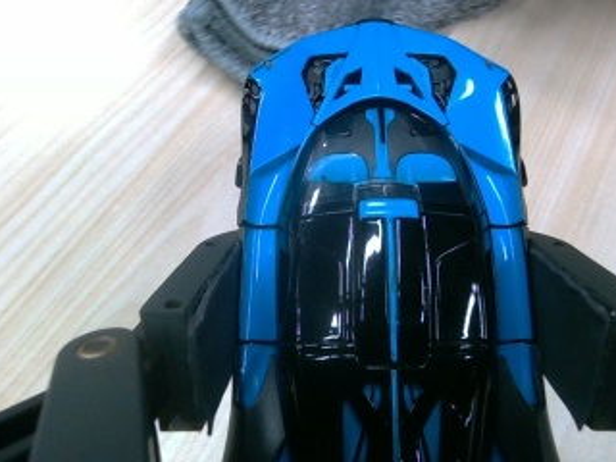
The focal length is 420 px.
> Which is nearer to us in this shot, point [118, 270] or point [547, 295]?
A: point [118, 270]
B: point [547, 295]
B
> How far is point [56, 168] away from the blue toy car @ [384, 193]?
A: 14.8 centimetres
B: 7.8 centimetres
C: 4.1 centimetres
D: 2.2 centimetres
A
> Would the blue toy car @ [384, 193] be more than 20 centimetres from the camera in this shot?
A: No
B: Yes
A
